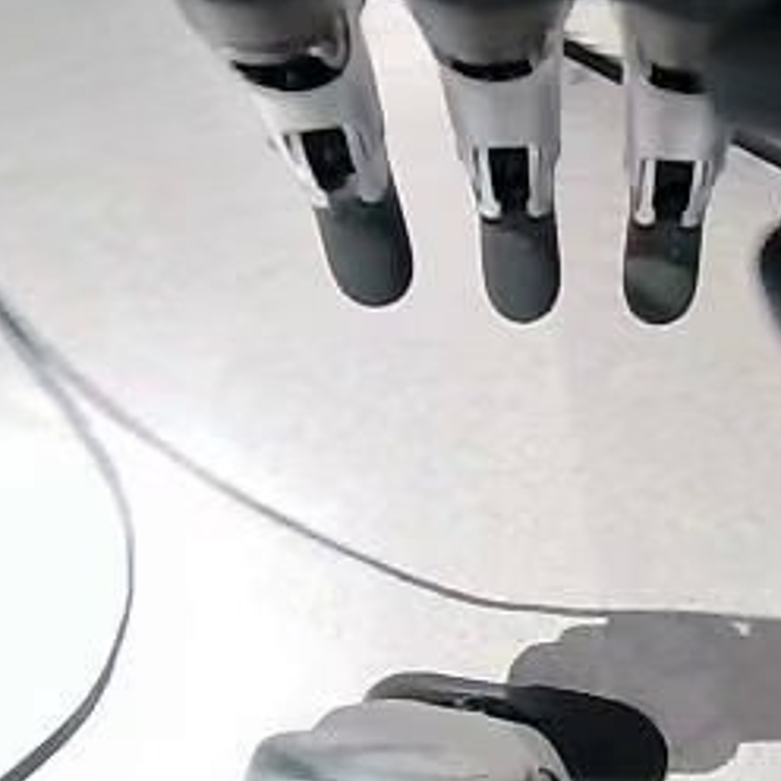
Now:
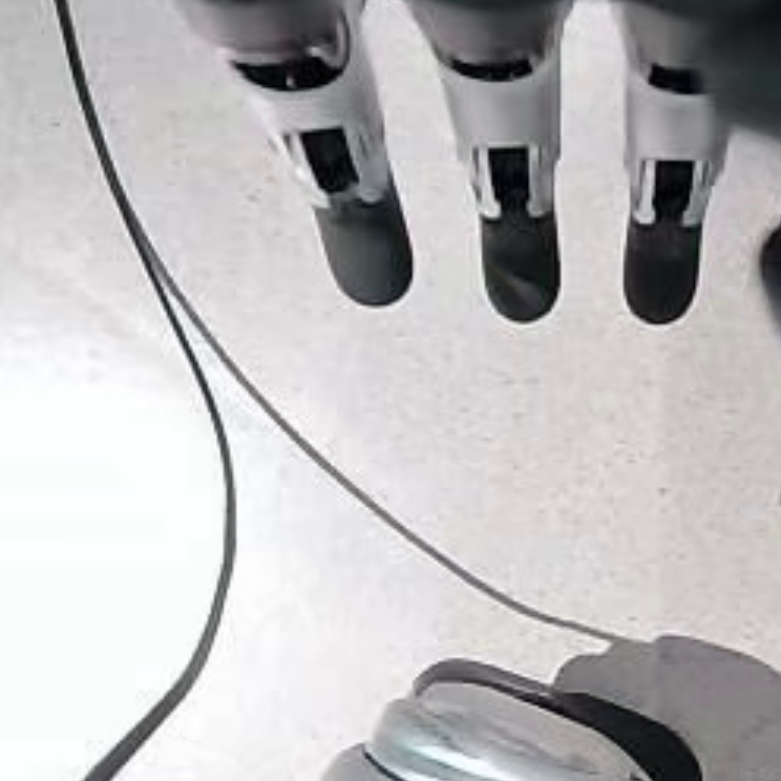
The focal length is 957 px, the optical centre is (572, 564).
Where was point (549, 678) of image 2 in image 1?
[501, 675]
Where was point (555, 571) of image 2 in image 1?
[485, 571]
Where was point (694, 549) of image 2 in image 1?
[622, 524]
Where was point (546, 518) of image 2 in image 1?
[466, 519]
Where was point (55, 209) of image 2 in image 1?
out of view
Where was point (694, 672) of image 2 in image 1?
[643, 647]
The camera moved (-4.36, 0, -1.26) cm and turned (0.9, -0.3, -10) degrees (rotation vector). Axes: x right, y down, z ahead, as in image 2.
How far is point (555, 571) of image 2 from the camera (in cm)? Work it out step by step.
Match in image 1: (485, 571)
Lens distortion: small
Corrected for the turn = (485, 571) rotated by (-0.9, 0.3, 10) degrees = (489, 571)
Shift in x = 489 - 555 = -66 px
Pixels from centre = 489 - 572 = -83 px
Depth = (focal length × move right - pixels from centre × move ahead) / shift = (957 × (-4.36) - (-83) × (-1.26)) / (-66) = (-4172.52 - 104.58) / (-66) = -4277.1 / (-66) = 64.8 cm
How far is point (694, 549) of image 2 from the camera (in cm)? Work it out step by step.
Match in image 1: (622, 524)
Lens distortion: small
Corrected for the turn = (622, 524) rotated by (-0.9, 0.3, 10) degrees = (632, 549)
Shift in x = 632 - 694 = -62 px
Pixels from centre = 632 - 572 = 60 px
Depth = (focal length × move right - pixels from centre × move ahead) / shift = (957 × (-4.36) - 60 × (-1.26)) / (-62) = (-4172.52 - (-75.6)) / (-62) = -4096.92 / (-62) = 66.1 cm
